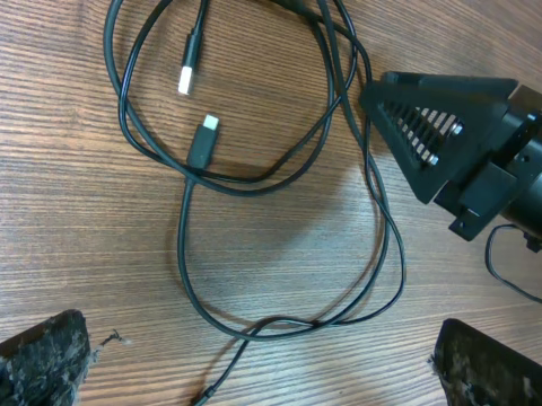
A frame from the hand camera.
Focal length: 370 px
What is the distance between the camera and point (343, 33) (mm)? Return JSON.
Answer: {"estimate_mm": 232}
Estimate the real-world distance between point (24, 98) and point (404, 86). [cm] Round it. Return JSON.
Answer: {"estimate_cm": 20}
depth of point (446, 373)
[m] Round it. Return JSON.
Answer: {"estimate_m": 0.09}
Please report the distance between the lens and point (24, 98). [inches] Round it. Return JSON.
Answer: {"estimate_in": 6}
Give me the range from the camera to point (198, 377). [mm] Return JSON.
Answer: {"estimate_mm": 251}
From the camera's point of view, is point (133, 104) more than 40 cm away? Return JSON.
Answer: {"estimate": false}
